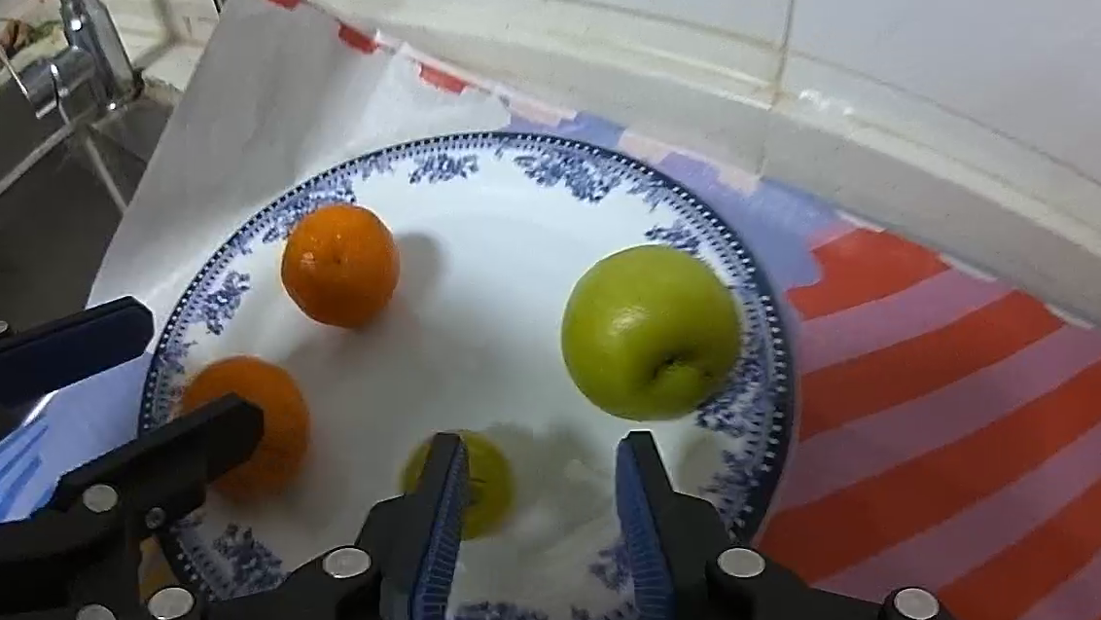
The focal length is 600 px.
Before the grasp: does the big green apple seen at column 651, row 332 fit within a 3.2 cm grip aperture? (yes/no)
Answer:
No.
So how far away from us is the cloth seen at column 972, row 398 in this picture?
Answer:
Somewhere near 16.9 cm.
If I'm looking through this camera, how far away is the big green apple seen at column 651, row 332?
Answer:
The big green apple seen at column 651, row 332 sits about 14.9 cm away.
